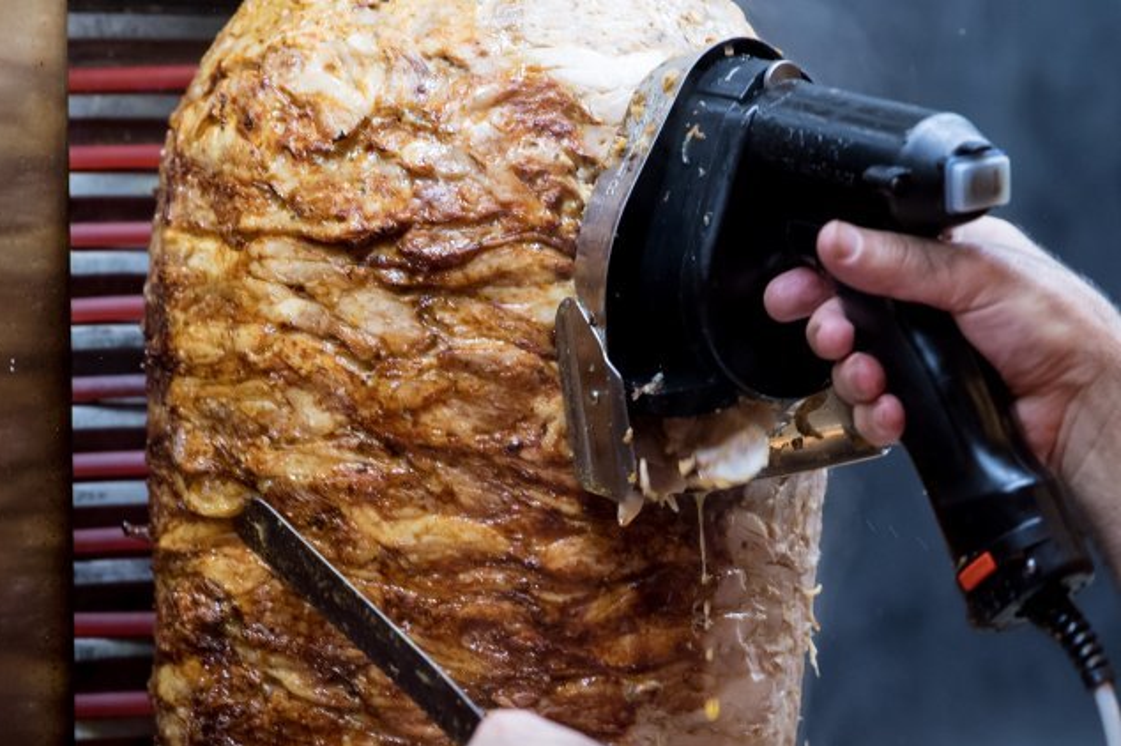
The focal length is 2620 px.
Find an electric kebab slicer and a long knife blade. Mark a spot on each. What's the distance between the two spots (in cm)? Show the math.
Electric kebab slicer: at (722, 347), depth: about 95.3 cm
Long knife blade: at (359, 619), depth: about 99.1 cm
Offset in the image plane: about 16.6 cm
Depth offset = 99.1 - 95.3 = 3.8 cm
Straight-line distance = sqrt(offset in the image plane^2 + depth offset^2) = sqrt(16.6^2 + 3.8^2) = 17.0 cm
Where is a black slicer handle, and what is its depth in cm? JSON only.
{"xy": [973, 460], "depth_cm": 90.6}
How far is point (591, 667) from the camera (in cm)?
100.4
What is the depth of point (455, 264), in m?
0.991
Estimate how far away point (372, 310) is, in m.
1.001
